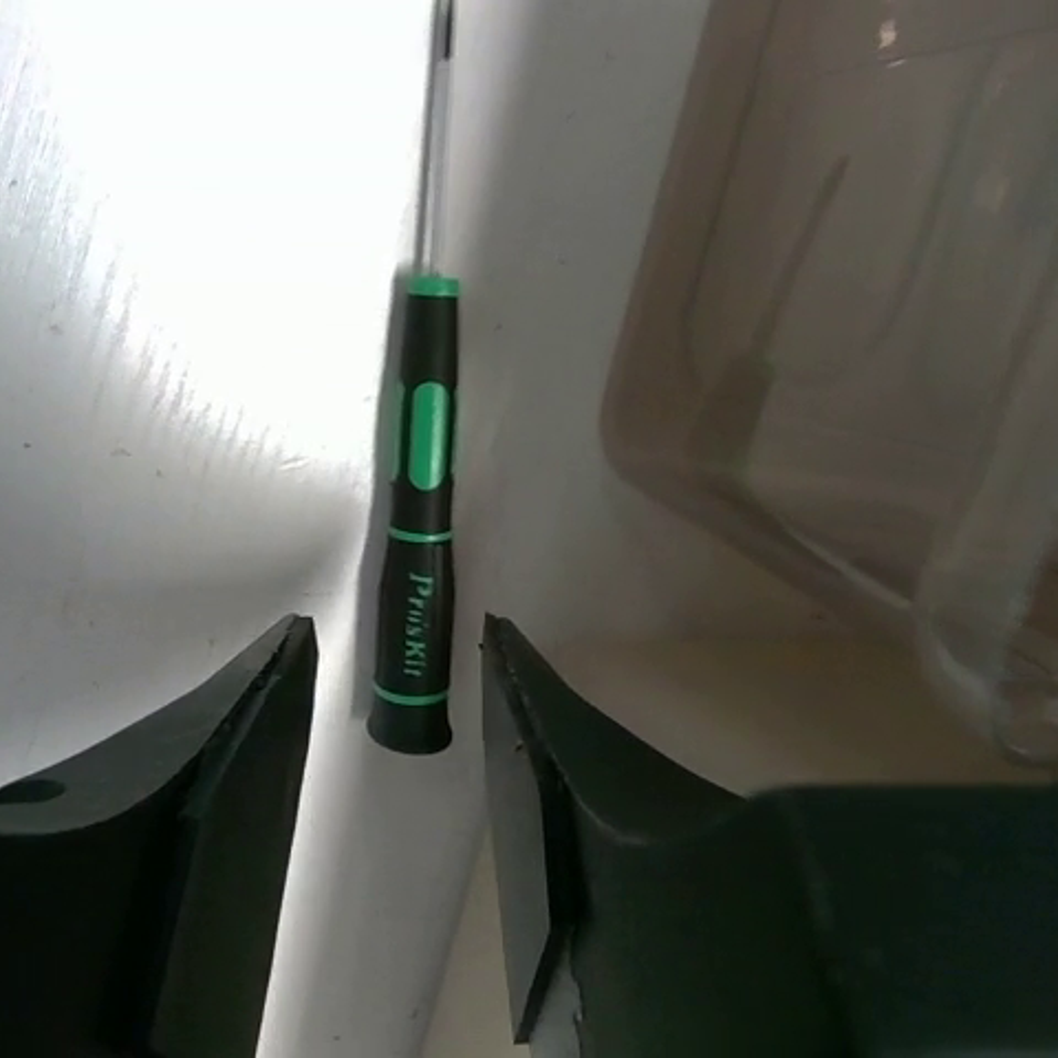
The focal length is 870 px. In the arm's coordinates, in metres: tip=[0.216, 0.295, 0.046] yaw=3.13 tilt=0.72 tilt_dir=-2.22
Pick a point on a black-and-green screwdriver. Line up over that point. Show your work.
Black-and-green screwdriver: pixel (415, 589)
Where the gripper would land: (324, 573)
Gap right in the picture ≈ 0.014 m
Gap up in the picture ≈ -0.001 m
Picture right, in the arm's axes = (cos(yaw), sin(yaw)) = (cos(3.13), sin(3.13)) = (-1.000, 0.012)
Picture up, in the arm's axes = (-sin(yaw), cos(yaw)) = (-0.012, -1.000)
Move = gap right * picture right + gap up * picture up = 0.014 * (-1.000, 0.012) + (-0.001) * (-0.012, -1.000) = (-0.014, 0.001) m
Goal = tip + move = (0.216, 0.295) + (-0.014, 0.001) = (0.202, 0.296) m
Length of the move = sqrt((-0.014)^2 + 0.001^2) = 0.014 m
Lined up to begin with (within 0.02 m)? 0.014 < 0.02, so yes
